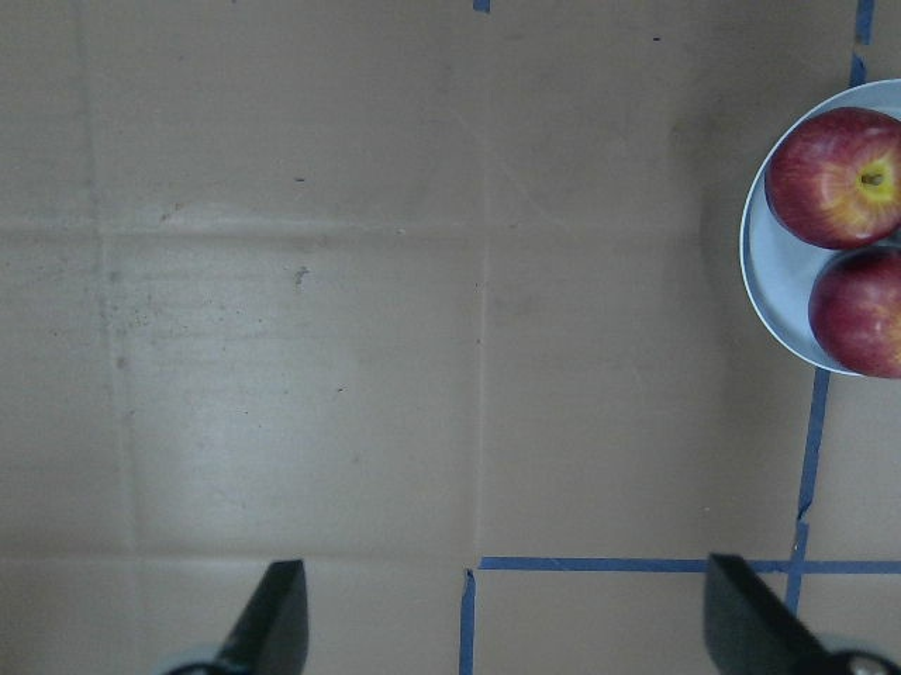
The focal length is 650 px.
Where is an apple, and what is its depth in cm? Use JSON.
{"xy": [834, 172], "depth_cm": 34.9}
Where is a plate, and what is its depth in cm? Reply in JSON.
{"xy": [780, 266], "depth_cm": 41.9}
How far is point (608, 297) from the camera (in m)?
0.43
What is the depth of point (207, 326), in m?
0.44
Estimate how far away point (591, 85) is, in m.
0.41
